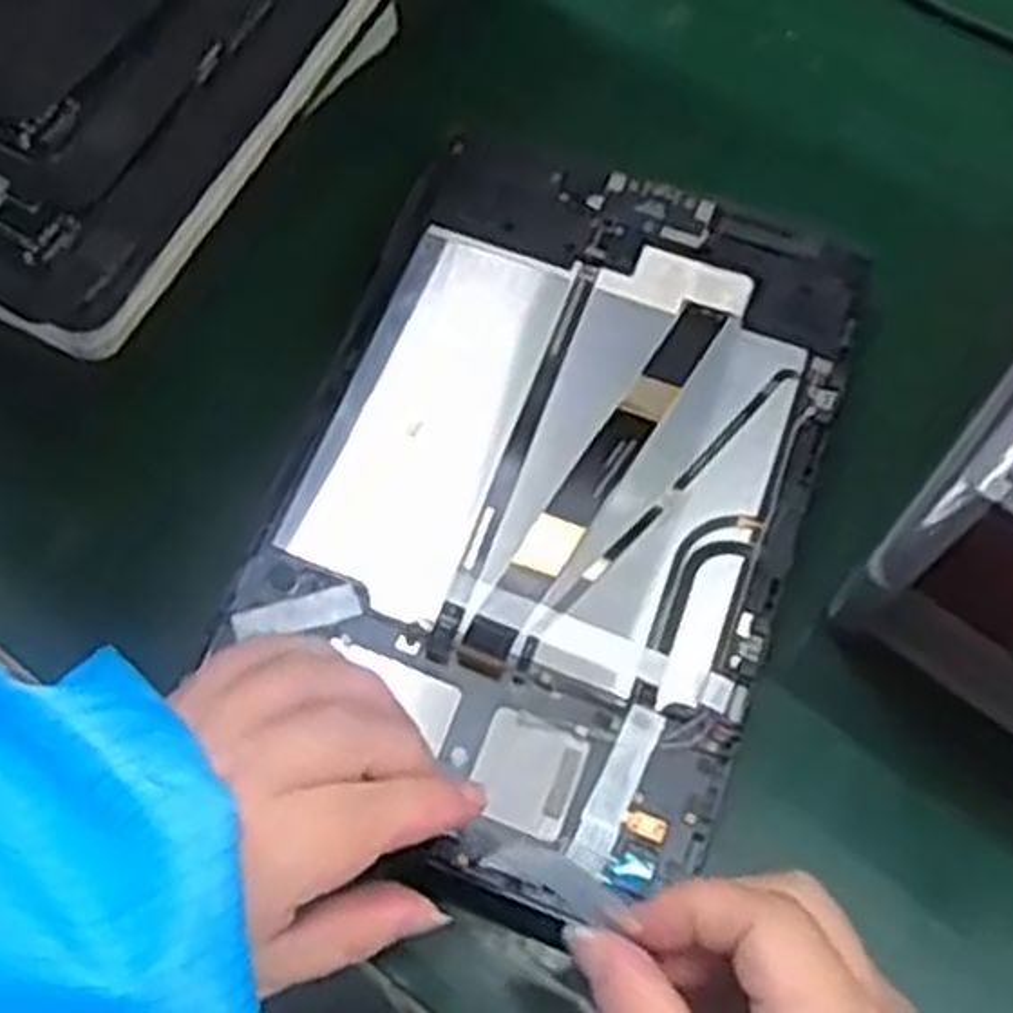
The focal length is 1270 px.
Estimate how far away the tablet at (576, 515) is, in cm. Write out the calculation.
Edge pixels: (697, 193), (490, 818)
True size ≈ 20.2 cm
Size in pixels = √((697 − 490)² + (818 − 193)²) = 658 px
Distance = focal length × true size / size in pixels = 1270 × 20.2 / 658 = 39.0 cm
